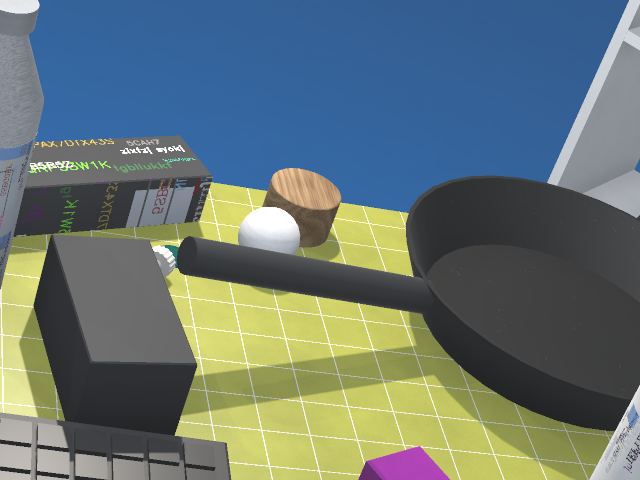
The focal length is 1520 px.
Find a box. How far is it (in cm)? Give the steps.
Position in the image: (113, 334)
Opposite edges: (47, 353), (178, 317)
Size in pixels = √((178 - 47)² + (353 - 317)²) = 136 px
Physical size ≈ 7.8 cm
Depth = focal length × physical size / size in pixels = 1520 × 7.8 / 136 = 87.2 cm
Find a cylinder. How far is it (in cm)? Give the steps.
Position in the image: (305, 202)
Opposite edges: (266, 194), (333, 219)
Size in pixels = √((333 - 266)² + (219 - 194)²) = 72 px
Physical size ≈ 4.7 cm
Depth = focal length × physical size / size in pixels = 1520 × 4.7 / 72 = 99.2 cm
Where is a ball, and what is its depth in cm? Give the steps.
Position in the image: (270, 231)
Opposite edges: (241, 223), (299, 233)
Size in pixels = √((299 - 241)² + (233 - 223)²) = 59 px
Physical size ≈ 3.7 cm
Depth = focal length × physical size / size in pixels = 1520 × 3.7 / 59 = 95.3 cm
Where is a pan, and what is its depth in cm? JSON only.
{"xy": [503, 281], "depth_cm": 104.7}
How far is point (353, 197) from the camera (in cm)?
277.2
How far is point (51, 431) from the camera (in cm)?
77.1
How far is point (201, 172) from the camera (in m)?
0.981
